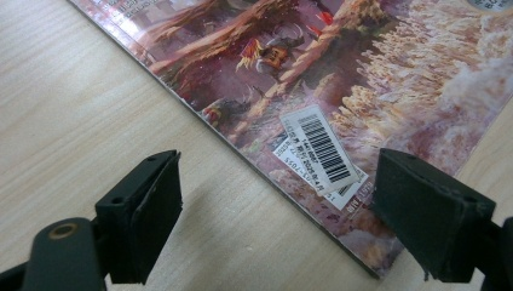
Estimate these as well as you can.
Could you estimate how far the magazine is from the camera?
12.8 cm
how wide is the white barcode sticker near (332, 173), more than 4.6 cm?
nope
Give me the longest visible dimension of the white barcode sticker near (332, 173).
3.8 cm
